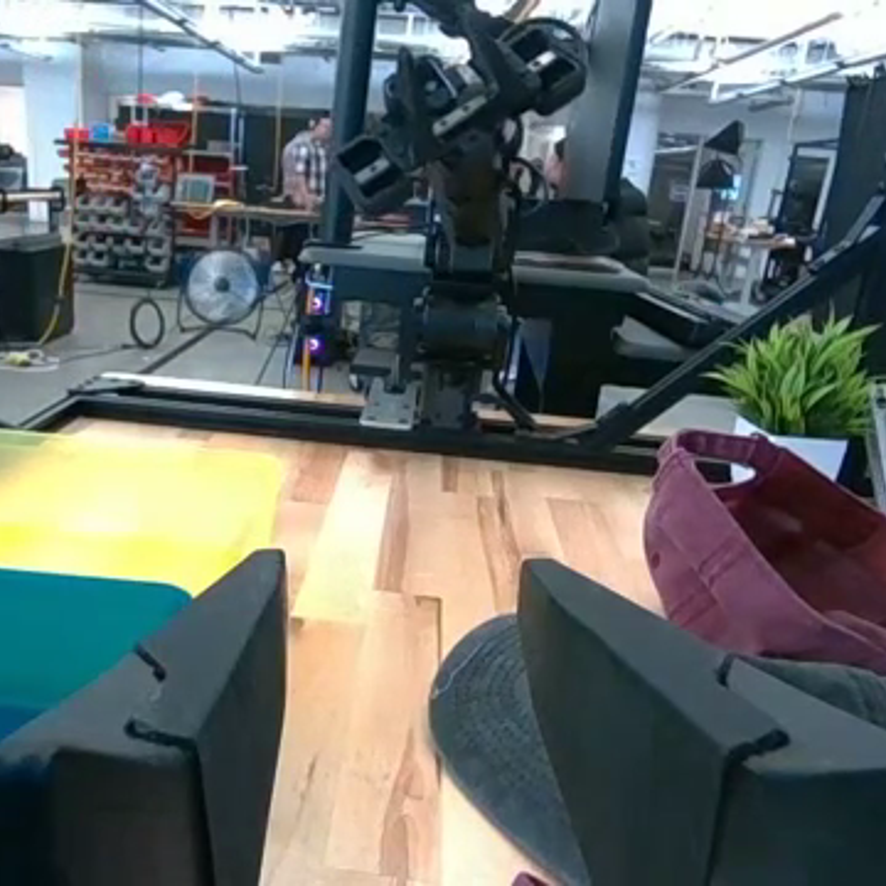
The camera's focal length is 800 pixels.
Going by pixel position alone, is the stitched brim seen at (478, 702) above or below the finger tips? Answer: below
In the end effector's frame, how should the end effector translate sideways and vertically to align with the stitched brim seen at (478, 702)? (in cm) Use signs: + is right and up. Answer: 5.1, -17.4
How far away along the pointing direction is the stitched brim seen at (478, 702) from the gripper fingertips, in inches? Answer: 8.0
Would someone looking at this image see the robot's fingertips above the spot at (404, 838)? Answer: yes
